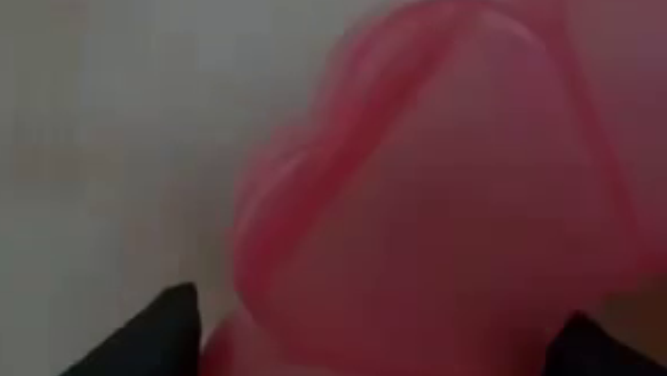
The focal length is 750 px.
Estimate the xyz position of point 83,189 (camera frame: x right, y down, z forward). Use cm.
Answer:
(-4.6, 0.0, 13.4)

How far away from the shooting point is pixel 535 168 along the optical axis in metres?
0.091

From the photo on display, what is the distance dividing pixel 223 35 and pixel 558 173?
0.065 m

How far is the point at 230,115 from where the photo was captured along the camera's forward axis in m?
0.131

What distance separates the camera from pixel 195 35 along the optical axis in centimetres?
13.0

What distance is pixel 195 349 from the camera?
87mm

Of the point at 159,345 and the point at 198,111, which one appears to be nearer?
the point at 159,345

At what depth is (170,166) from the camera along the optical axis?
5.21 inches

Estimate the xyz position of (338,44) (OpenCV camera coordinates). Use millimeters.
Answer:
(0, -25, 129)

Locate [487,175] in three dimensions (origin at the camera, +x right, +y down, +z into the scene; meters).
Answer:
(0.018, -0.001, 0.091)

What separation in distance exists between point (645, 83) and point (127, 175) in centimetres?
8.6

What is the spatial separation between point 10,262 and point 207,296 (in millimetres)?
38

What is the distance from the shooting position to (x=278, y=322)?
3.53 inches

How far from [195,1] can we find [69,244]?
50 mm

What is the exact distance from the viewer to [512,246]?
9.2 centimetres

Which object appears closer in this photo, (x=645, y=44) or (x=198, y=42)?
(x=645, y=44)

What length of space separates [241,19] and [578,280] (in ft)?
0.233

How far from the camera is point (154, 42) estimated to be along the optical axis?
0.131 m

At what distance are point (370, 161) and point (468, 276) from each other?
18 millimetres

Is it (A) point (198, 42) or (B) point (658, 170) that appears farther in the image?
(A) point (198, 42)

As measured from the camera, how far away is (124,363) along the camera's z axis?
0.077m
